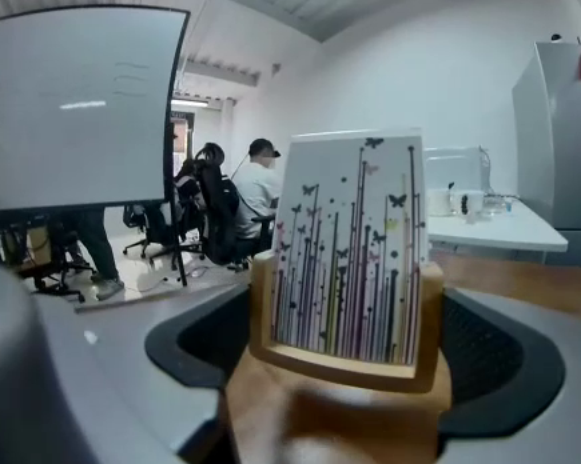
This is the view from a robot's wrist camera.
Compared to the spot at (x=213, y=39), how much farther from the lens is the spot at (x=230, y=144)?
The spot at (x=230, y=144) is farther by 2.29m.
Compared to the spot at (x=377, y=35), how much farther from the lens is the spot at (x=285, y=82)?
The spot at (x=285, y=82) is farther by 1.37m.
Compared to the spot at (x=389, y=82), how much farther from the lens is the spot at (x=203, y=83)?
The spot at (x=203, y=83) is farther by 1.95m.
